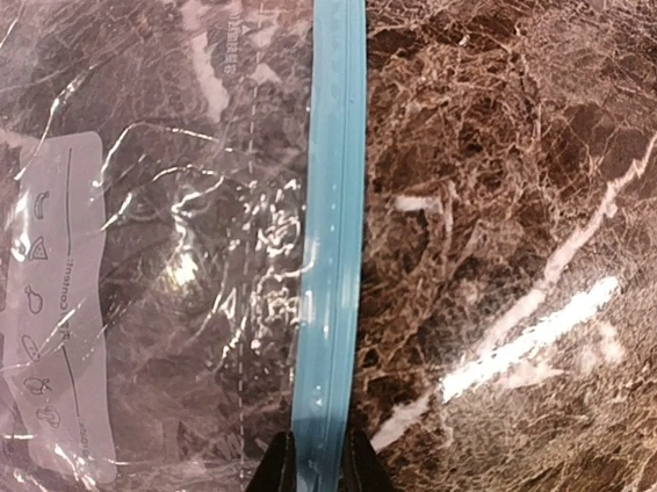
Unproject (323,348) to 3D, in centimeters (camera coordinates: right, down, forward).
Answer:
(-0.1, 2.4, 9.3)

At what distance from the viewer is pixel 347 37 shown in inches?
3.54

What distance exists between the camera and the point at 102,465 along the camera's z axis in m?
0.098

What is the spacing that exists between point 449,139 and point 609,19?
0.074 m

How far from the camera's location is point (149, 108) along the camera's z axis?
3.65 inches

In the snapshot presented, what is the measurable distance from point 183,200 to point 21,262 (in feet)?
0.193

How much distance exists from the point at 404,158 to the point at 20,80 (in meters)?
0.121

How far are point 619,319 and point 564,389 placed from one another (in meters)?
0.026

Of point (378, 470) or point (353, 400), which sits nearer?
point (378, 470)

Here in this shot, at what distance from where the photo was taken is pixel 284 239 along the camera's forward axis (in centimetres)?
9.3

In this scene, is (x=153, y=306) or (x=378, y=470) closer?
(x=378, y=470)

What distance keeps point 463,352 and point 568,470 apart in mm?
60

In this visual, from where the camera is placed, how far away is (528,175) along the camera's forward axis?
92 mm

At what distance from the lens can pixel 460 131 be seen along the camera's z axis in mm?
92

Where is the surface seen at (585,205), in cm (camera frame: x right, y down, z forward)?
(7.0, -1.0, 9.2)

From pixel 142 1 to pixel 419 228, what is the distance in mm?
100

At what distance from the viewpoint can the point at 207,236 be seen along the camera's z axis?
9.4cm

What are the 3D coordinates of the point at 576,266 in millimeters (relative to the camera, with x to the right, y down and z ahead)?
(67, 6, 93)

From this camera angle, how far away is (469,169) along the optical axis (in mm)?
92

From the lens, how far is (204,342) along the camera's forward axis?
0.095 m
